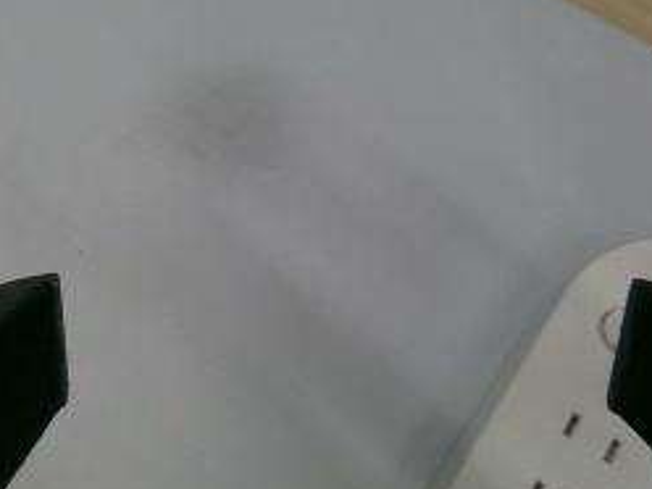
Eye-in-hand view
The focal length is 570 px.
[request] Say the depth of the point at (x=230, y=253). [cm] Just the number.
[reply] 23.3
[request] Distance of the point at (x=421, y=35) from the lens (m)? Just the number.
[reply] 0.284
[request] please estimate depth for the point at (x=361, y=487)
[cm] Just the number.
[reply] 19.9
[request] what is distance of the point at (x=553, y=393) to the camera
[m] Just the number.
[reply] 0.182
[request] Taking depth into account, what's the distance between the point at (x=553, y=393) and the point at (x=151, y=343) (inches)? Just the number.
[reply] 5.6
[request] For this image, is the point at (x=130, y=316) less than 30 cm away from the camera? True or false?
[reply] true
